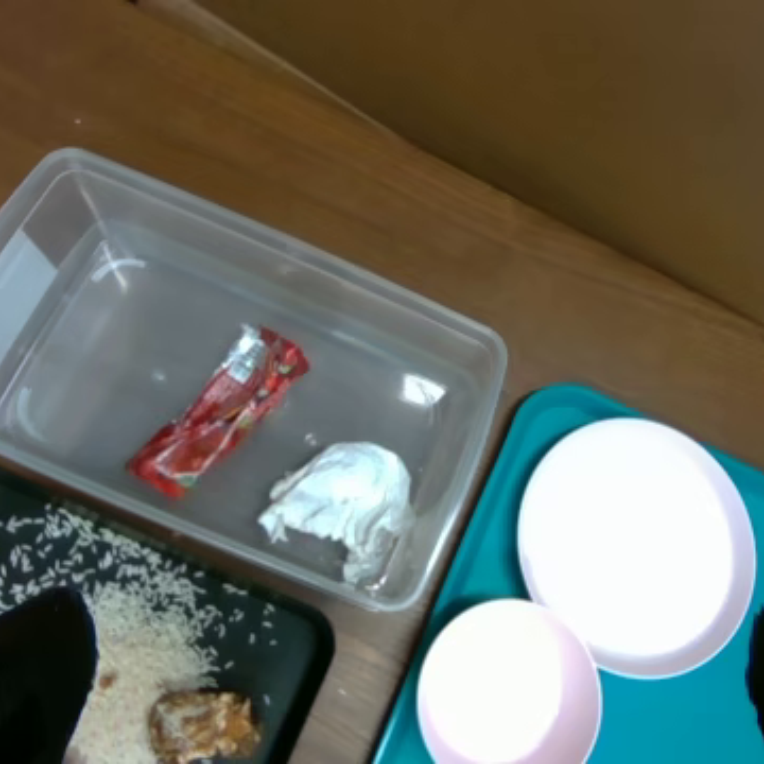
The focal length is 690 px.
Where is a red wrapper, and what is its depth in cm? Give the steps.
Pixel: (264, 363)
Edges: (158, 488), (283, 339)
Apparent size = √((283 - 158)² + (488 - 339)²) = 194 px
Physical size ≈ 13.1 cm
Distance = focal length · physical size / apparent size = 690 · 13.1 / 194 = 46.6 cm
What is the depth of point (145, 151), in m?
0.549
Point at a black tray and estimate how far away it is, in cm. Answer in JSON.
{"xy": [279, 654], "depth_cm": 46.0}
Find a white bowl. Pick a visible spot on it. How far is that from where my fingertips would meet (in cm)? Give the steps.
Where the fingertips would meet: at (418, 627), depth ≈ 9.5 cm
White bowl: at (637, 550), depth ≈ 52.2 cm
Forward = object depth - fingertip depth = 52.2 - 9.5 = 42.7 cm
Right of the fingertips ≈ 16.2 cm
Down from the fingertips ≈ 9.3 cm
Straight-line distance = √(forward² + right² + down²) = √(42.7² + 16.2² + 9.3²) = 46.6 cm
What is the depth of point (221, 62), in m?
0.585
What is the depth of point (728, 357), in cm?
59.4
